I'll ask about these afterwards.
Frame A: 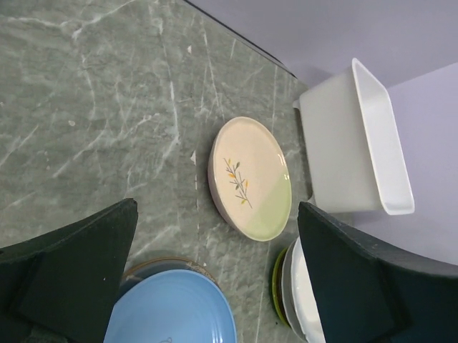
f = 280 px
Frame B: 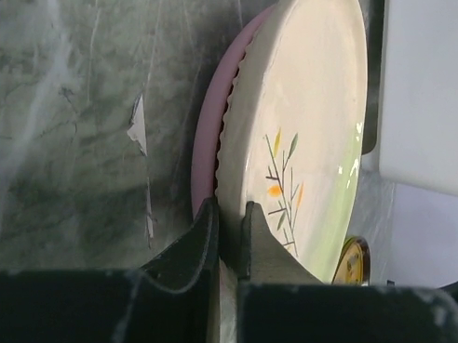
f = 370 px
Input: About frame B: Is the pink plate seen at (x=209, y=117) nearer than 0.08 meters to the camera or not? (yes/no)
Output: No
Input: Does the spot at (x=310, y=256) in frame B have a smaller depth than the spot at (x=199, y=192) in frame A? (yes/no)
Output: Yes
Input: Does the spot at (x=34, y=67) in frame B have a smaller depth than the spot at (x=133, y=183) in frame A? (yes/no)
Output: Yes
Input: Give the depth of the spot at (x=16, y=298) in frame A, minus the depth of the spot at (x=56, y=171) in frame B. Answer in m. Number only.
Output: -0.065
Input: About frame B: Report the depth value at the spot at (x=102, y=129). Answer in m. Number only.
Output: 0.143
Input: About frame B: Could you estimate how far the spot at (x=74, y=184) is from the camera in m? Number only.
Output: 0.137
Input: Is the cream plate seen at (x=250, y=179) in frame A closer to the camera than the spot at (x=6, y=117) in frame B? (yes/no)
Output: No
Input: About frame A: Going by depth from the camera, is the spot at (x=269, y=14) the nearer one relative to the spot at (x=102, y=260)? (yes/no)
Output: No
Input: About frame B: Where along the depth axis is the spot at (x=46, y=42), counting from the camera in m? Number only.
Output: 0.122
